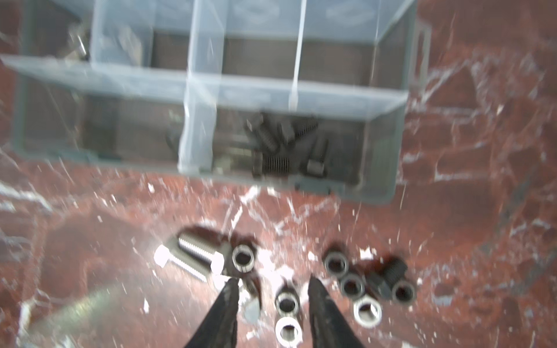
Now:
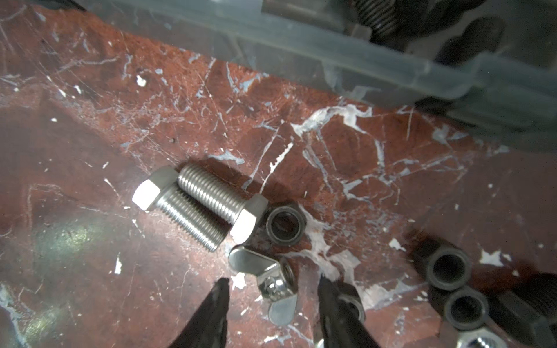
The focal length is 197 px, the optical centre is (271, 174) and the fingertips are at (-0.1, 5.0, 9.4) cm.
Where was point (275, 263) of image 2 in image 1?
[242, 282]
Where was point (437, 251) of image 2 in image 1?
[328, 256]
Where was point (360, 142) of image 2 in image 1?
[278, 201]
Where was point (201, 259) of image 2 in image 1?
[198, 289]
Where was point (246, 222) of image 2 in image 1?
[219, 260]
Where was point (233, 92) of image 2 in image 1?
[204, 184]
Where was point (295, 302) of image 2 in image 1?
[259, 304]
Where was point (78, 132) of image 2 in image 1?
[114, 223]
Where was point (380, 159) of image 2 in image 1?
[291, 208]
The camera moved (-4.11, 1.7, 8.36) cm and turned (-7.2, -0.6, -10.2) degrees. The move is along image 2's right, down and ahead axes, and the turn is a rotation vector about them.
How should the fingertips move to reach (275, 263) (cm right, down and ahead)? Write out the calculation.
In image 1: (242, 282)
Lens distortion: small
Without the rotation = (242, 282) rotated by (7.2, 0.6, 10.2) degrees = (230, 246)
Disparity in x = 230 - 275 = -45 px
Pixels from centre = 230 - 271 = -41 px
Depth = (focal length * move right - pixels from centre * move ahead) / disparity = (197 * (-4.11) - (-41) * 8.36) / (-45) = (-809.67 - (-342.76)) / (-45) = -466.91 / (-45) = 10.4 cm
Right of the camera ~ 0.2 cm
Down from the camera ~ 4.4 cm
Offset = (right, down, depth) - fingertips = (0.2, 4.4, 10.4) - (-0.1, 5.0, 9.4) = (0.3, -0.6, 1.0) cm
Between the fingers? maybe
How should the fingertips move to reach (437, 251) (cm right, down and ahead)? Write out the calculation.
In image 1: (328, 256)
Lens distortion: small
Without the rotation = (328, 256) rotated by (7.2, 0.6, 10.2) degrees = (315, 237)
Disparity in x = 315 - 437 = -122 px
Pixels from centre = 315 - 271 = 44 px
Depth = (focal length * move right - pixels from centre * move ahead) / disparity = (197 * (-4.11) - 44 * 8.36) / (-122) = (-809.67 - 367.84) / (-122) = -1177.51 / (-122) = 9.7 cm
Right of the camera ~ 8.2 cm
Down from the camera ~ 3.5 cm
Offset = (right, down, depth) - fingertips = (8.2, 3.5, 9.7) - (-0.1, 5.0, 9.4) = (8.3, -1.5, 0.3) cm
Between the fingers? no
